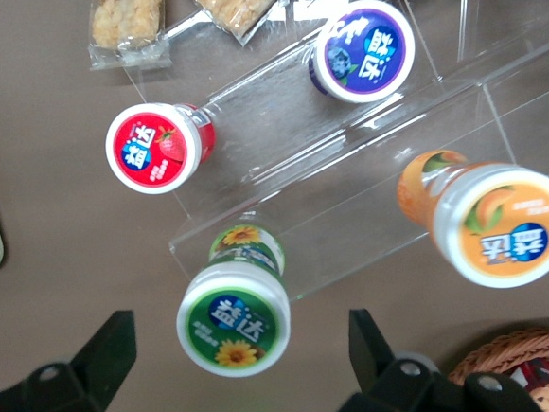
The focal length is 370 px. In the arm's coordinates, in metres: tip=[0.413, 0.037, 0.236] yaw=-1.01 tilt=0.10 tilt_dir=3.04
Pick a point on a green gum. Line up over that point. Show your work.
Green gum: at (234, 318)
Where the gripper would land: (249, 298)
Offset right in the picture ≈ -0.008 m
Offset up in the picture ≈ -0.010 m
Picture right, in the arm's axes = (cos(yaw), sin(yaw)) = (cos(-1.01), sin(-1.01)) = (0.532, -0.847)
Picture up, in the arm's axes = (-sin(yaw), cos(yaw)) = (0.847, 0.532)
Move = offset right × picture right + offset up × picture up = -0.008 × (0.532, -0.847) + (-0.010) × (0.847, 0.532) = (-0.013, 0.001) m
Target = tip + move = (0.413, 0.037) + (-0.013, 0.001) = (0.400, 0.038) m
Length of the move = √((-0.013)² + 0.001²) = 0.013 m
Lined up before moving (within 0.02 m)? 0.013 < 0.02, so yes
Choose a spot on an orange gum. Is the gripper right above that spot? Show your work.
Orange gum: at (495, 221)
Where the gripper would land: (249, 298)
Offset right in the picture ≈ 0.108 m
Offset up in the picture ≈ 0.036 m
Picture right, in the arm's axes = (cos(yaw), sin(yaw)) = (cos(-1.01), sin(-1.01)) = (0.532, -0.847)
Picture up, in the arm's axes = (-sin(yaw), cos(yaw)) = (0.847, 0.532)
Move = offset right × picture right + offset up × picture up = 0.108 × (0.532, -0.847) + 0.036 × (0.847, 0.532) = (0.088, -0.072) m
Target = tip + move = (0.413, 0.037) + (0.088, -0.072) = (0.501, -0.035) m
Length of the move = √(0.088² + (-0.072)²) = 0.114 m
Lined up (within 0.02 m)? 0.114 ≥ 0.02, so no
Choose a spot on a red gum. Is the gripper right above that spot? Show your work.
Red gum: at (155, 147)
Where the gripper would land: (249, 298)
Offset right in the picture ≈ -0.061 m
Offset up in the picture ≈ 0.065 m
Picture right, in the arm's axes = (cos(yaw), sin(yaw)) = (cos(-1.01), sin(-1.01)) = (0.532, -0.847)
Picture up, in the arm's axes = (-sin(yaw), cos(yaw)) = (0.847, 0.532)
Move = offset right × picture right + offset up × picture up = -0.061 × (0.532, -0.847) + 0.065 × (0.847, 0.532) = (0.023, 0.086) m
Target = tip + move = (0.413, 0.037) + (0.023, 0.086) = (0.436, 0.123) m
Length of the move = √(0.023² + 0.086²) = 0.089 m
Lined up (within 0.02 m)? 0.089 ≥ 0.02, so no
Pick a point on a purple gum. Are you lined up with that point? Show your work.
Purple gum: at (363, 50)
Where the gripper would land: (249, 298)
Offset right in the picture ≈ 0.060 m
Offset up in the picture ≈ 0.116 m
Picture right, in the arm's axes = (cos(yaw), sin(yaw)) = (cos(-1.01), sin(-1.01)) = (0.532, -0.847)
Picture up, in the arm's axes = (-sin(yaw), cos(yaw)) = (0.847, 0.532)
Move = offset right × picture right + offset up × picture up = 0.060 × (0.532, -0.847) + 0.116 × (0.847, 0.532) = (0.130, 0.011) m
Target = tip + move = (0.413, 0.037) + (0.130, 0.011) = (0.543, 0.048) m
Length of the move = √(0.130² + 0.011²) = 0.130 m
Lined up (within 0.02 m)? 0.130 ≥ 0.02, so no
